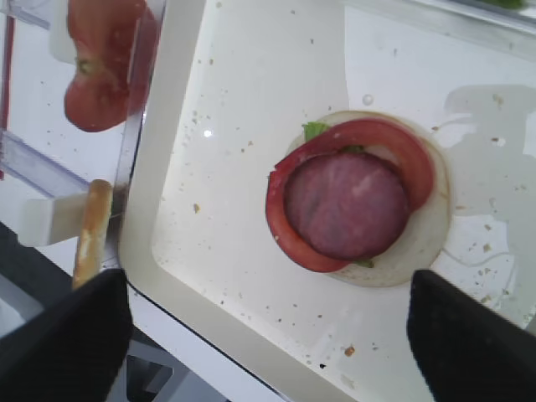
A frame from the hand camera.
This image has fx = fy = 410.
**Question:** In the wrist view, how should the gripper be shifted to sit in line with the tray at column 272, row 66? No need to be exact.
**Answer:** right by 0 cm and up by 5 cm

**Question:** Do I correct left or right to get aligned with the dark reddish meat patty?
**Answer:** right

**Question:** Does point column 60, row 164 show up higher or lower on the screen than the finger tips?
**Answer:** higher

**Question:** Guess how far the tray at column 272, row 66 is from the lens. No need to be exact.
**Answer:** 24 cm

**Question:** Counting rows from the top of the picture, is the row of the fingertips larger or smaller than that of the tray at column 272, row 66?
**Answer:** larger

